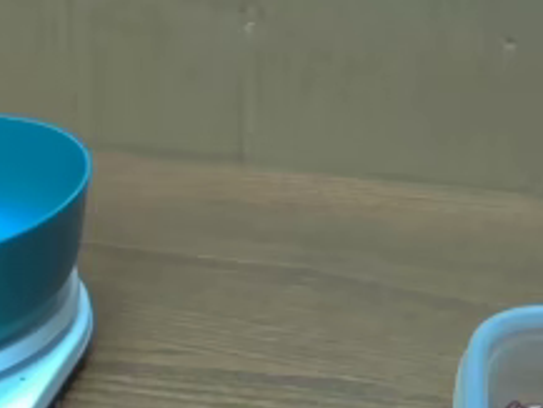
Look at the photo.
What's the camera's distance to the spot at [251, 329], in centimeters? 45.2 centimeters
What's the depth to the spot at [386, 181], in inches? 25.0 inches
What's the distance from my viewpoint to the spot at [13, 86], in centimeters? 68.5 centimeters
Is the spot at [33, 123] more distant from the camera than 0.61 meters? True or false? false
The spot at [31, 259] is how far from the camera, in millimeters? 343 millimeters
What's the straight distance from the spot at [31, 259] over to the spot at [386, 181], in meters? 0.352 meters
